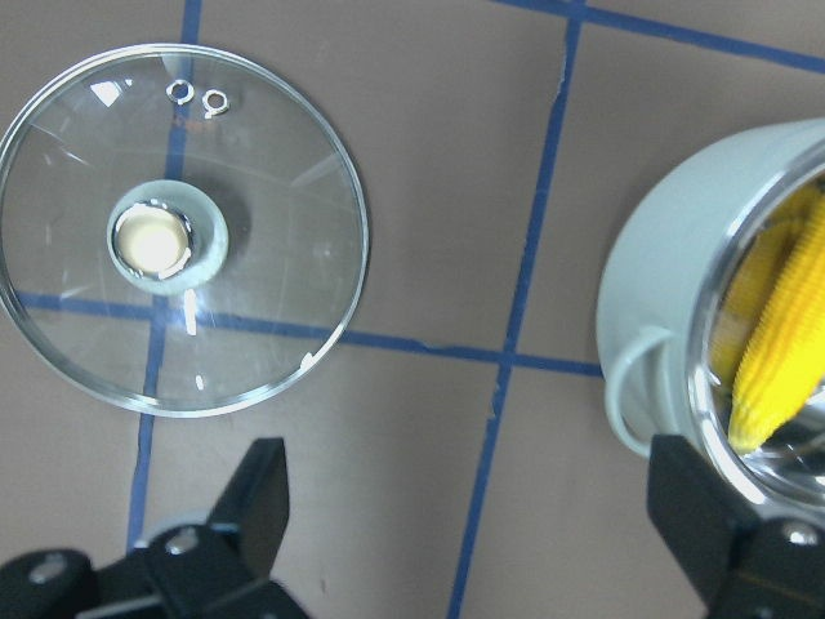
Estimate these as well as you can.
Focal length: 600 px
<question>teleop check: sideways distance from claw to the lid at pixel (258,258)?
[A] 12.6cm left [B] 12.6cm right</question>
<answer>A</answer>
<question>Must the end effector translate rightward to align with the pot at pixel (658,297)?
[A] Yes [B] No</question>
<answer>A</answer>
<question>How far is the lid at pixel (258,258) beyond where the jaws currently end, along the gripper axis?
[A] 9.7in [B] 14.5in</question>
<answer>A</answer>
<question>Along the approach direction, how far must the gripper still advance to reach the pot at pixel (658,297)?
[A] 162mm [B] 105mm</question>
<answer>A</answer>
